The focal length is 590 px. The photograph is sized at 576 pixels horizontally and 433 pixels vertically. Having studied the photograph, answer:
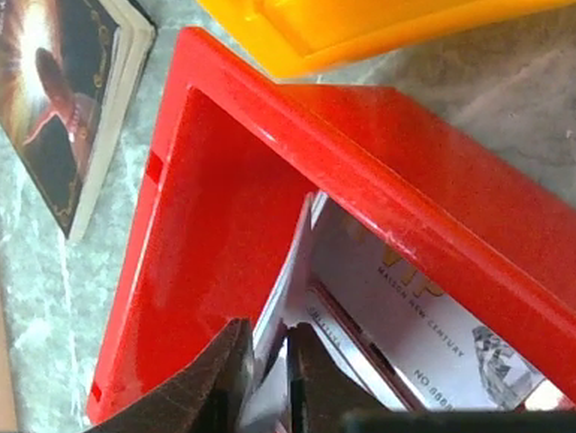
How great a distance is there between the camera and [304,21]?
0.520ft

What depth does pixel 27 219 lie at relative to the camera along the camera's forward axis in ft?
1.331

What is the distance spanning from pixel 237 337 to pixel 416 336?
69 millimetres

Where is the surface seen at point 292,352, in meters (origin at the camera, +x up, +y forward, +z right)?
(-0.028, 0.120, 0.001)

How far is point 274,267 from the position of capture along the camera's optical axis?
0.664 ft

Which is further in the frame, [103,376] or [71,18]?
[71,18]

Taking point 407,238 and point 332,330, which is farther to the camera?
point 332,330

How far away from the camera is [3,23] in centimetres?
35.4

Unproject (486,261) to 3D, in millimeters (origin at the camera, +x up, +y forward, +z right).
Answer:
(-7, 94, 32)

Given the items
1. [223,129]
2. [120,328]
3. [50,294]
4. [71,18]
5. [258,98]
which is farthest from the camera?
[50,294]

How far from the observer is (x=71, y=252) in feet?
1.203

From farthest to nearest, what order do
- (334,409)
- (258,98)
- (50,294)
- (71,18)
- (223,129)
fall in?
(50,294)
(71,18)
(223,129)
(258,98)
(334,409)

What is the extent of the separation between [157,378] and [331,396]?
0.395ft

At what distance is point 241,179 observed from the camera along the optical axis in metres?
0.166

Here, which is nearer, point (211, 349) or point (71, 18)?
point (211, 349)

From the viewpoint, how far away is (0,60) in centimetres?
36.9

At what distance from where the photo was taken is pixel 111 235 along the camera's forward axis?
32.8cm

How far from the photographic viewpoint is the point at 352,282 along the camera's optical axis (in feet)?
0.626

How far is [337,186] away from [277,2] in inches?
2.74

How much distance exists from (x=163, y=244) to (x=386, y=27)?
8.1 centimetres

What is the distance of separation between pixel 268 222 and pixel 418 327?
56mm

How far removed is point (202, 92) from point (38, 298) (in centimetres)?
33.8

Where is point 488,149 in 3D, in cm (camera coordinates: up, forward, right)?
(1.9, 17.0, 5.7)
